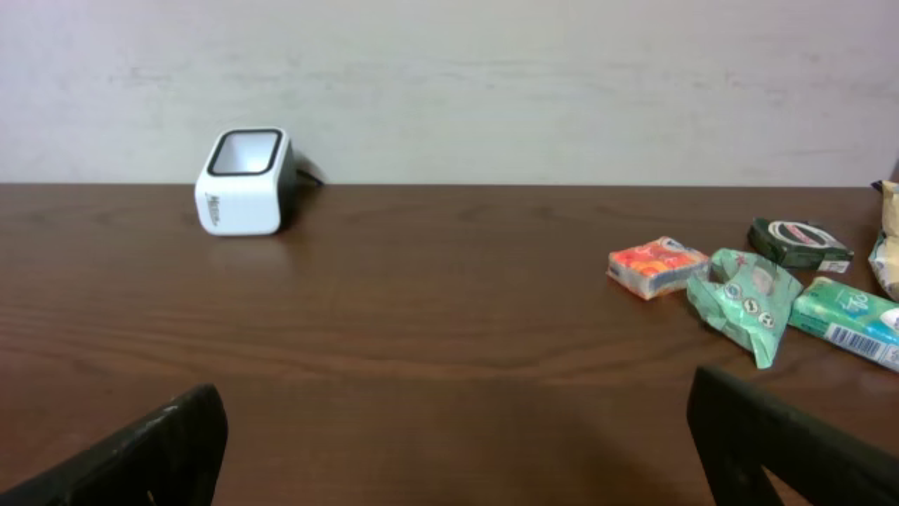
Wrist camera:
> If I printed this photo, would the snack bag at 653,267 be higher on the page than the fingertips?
yes
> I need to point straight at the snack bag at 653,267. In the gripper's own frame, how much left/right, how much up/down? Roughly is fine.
right by 0.18 m, then down by 0.10 m
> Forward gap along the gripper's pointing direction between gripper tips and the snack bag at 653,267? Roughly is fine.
roughly 0.28 m
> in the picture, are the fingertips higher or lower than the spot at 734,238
lower
